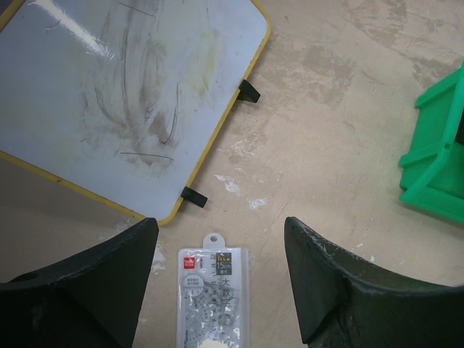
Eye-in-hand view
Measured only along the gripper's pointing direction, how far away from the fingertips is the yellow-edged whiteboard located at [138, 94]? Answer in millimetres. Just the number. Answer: 168
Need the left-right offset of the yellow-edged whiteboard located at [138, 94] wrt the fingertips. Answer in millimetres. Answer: 88 left
